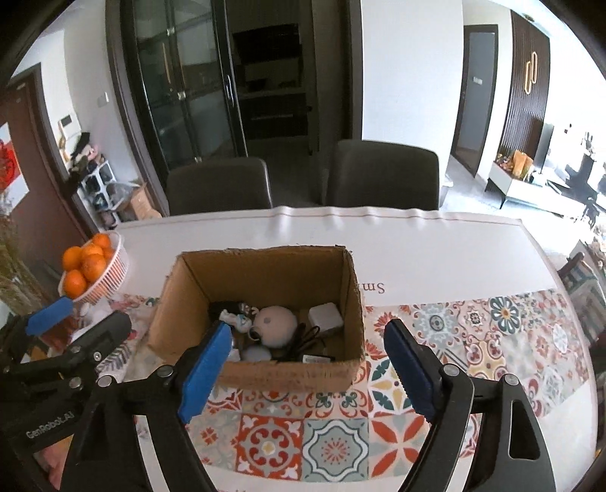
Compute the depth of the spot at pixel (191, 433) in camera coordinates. 25.1 centimetres
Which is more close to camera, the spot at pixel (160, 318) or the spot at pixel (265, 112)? The spot at pixel (160, 318)
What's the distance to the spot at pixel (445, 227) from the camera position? 52.8 centimetres
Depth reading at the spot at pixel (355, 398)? 29.1 centimetres
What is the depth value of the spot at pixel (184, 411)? 6.2 centimetres
